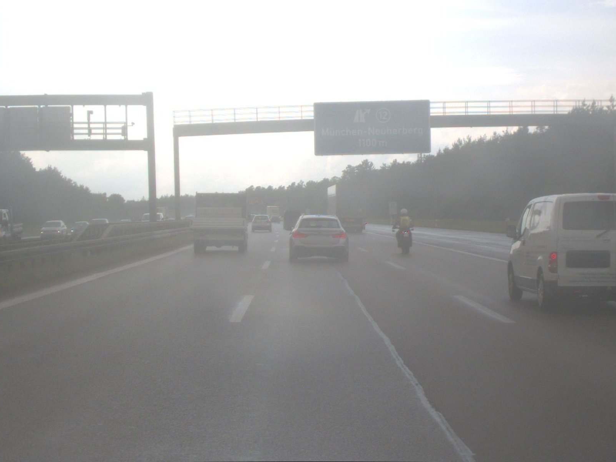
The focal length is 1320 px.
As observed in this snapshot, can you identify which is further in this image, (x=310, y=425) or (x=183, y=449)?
(x=310, y=425)

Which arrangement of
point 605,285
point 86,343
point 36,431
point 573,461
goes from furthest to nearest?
point 605,285 > point 86,343 > point 36,431 > point 573,461

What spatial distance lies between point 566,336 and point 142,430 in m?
10.6

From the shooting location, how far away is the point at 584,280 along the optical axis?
733 inches

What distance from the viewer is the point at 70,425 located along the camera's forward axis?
9.37 metres

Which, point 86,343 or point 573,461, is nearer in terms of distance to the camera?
point 573,461

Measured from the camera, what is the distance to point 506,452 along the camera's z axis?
8.31 meters

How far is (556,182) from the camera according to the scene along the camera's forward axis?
18509 mm

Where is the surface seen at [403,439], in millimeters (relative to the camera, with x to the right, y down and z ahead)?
(635, 1371, 8767)

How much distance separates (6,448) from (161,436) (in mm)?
1044

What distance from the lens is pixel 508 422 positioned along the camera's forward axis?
933 cm

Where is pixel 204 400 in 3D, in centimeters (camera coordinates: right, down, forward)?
(-82, 133, 1044)

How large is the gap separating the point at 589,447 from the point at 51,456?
11.2 feet

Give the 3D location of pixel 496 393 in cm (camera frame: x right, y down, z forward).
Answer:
(158, 136, 1108)

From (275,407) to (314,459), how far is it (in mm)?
2400

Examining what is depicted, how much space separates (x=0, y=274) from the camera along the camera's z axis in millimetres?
27738

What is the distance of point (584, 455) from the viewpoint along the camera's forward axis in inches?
327

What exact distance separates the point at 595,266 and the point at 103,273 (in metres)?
16.2

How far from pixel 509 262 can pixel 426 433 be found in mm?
10056

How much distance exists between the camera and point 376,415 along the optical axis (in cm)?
969

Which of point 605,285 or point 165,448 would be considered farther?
point 605,285

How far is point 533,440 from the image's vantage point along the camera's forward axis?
8769 mm

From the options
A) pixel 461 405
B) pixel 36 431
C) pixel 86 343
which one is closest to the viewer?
pixel 36 431
